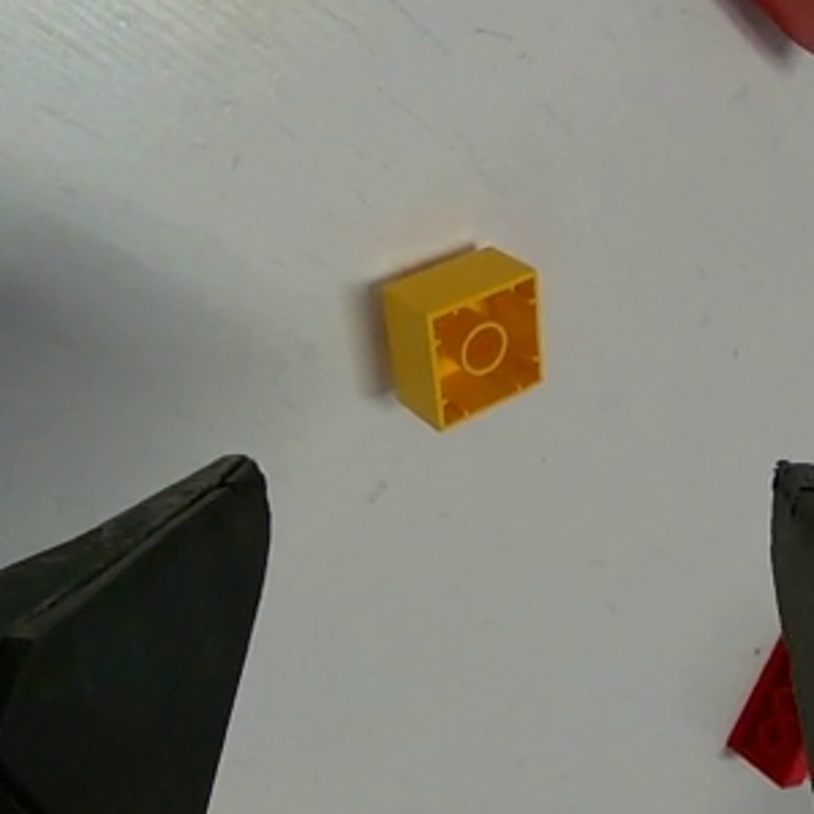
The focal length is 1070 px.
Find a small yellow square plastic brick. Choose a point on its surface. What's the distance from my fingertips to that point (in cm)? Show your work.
Where the fingertips would meet: pixel (515, 484), depth ≈ 14.9 cm
Small yellow square plastic brick: pixel (461, 319), depth ≈ 24.5 cm
Ahead = object depth - fingertip depth = 24.5 - 14.9 = 9.6 cm
Right of the fingertips ≈ -1.6 cm
Down from the fingertips ≈ -2.7 cm
Straight-line distance = √(ahead² + right² + down²) = √(9.6² + (-1.6)² + (-2.7)²) = 10.1 cm
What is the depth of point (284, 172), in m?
0.223
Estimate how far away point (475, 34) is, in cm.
24.0
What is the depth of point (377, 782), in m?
0.320
